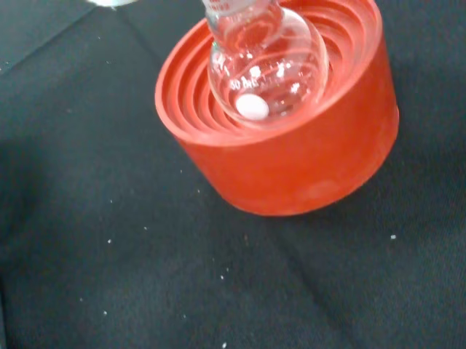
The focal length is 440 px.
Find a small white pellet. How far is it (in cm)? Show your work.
Location: (251, 106)
Endpoints: (252, 94), (252, 120)
Apparent size = 120 - 94 = 26 px
Real size: about 1.0 cm
Distance from the camera = focal length * real size / apparent size = 440 * 1.0 / 26 = 16.9 cm
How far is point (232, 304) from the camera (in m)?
0.174
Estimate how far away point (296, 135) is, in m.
0.150
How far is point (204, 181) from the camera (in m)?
0.219
